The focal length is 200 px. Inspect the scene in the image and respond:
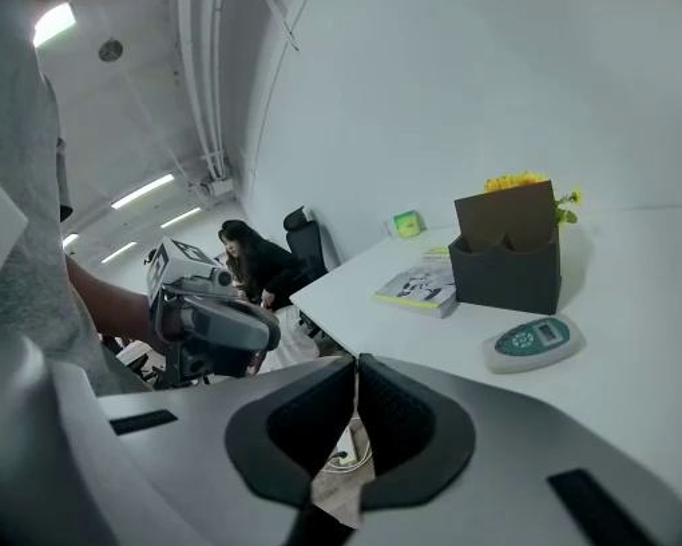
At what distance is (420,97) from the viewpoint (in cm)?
50.8

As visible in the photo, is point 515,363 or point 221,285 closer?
point 515,363

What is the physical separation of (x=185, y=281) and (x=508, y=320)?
40.8cm

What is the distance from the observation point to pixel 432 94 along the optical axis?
0.471 m

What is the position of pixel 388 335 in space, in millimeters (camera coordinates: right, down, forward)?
(82, 110, 343)

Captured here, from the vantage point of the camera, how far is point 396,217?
0.812 metres

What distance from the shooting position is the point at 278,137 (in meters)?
1.544

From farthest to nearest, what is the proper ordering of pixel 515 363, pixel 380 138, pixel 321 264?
pixel 321 264 > pixel 380 138 > pixel 515 363

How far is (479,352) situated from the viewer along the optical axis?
21.8 centimetres

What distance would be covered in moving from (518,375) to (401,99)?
2.771ft

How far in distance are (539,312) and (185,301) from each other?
1.369ft

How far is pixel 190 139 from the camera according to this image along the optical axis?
278.9 cm

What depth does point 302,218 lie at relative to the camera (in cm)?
178.1

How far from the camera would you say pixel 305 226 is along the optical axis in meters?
1.773

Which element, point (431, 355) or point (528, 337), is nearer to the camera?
point (528, 337)

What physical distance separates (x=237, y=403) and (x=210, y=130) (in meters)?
3.295

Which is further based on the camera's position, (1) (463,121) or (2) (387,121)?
(2) (387,121)

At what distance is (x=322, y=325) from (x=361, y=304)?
10.7 cm

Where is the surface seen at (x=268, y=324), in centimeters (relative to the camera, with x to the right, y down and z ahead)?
(-6.5, 4.6, 17.5)

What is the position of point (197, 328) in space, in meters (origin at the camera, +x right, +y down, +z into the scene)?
(-0.132, 0.052, 0.164)

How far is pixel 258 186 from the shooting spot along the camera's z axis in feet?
9.425

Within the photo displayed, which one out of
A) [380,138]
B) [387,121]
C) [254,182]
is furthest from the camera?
[254,182]

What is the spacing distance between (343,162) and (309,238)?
0.834 metres
